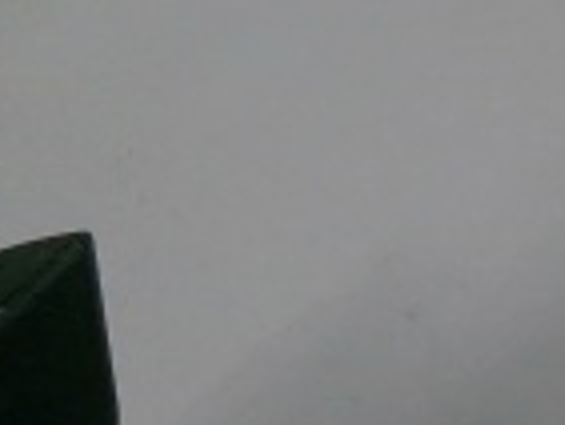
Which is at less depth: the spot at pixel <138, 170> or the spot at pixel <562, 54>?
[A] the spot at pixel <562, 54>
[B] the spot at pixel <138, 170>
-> A
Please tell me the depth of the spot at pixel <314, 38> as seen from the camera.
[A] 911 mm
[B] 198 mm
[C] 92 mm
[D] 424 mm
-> B
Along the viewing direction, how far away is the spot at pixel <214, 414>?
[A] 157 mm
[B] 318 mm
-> A
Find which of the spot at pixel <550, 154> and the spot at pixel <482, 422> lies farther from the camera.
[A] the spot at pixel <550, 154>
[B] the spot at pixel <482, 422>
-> A
